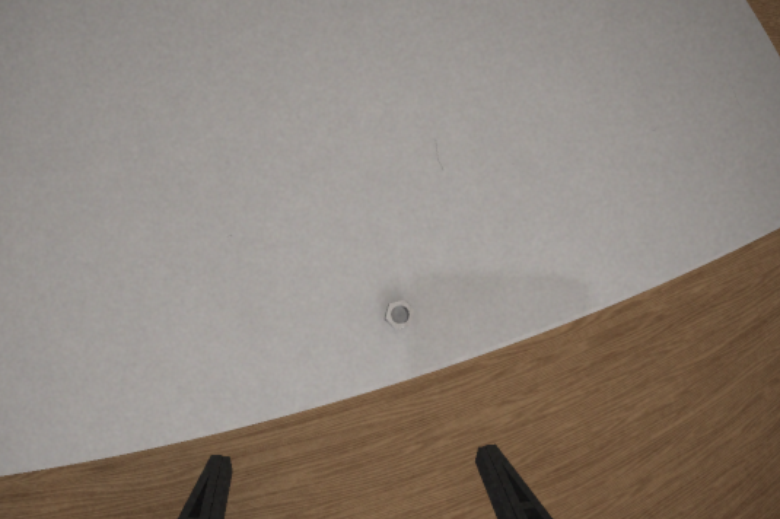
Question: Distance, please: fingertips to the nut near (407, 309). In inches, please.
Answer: 2.5 inches.

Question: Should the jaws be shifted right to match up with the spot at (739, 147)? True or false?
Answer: True.

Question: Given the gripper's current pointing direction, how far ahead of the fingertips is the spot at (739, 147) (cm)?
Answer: 9.8 centimeters.

